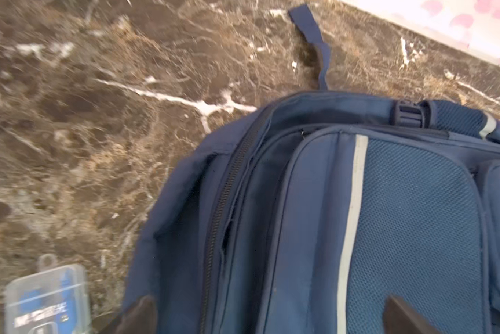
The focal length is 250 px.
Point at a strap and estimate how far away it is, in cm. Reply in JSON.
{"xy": [299, 13], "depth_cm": 30.5}
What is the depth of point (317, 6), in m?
0.316
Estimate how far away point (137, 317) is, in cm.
8.1
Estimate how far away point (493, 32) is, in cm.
36.6
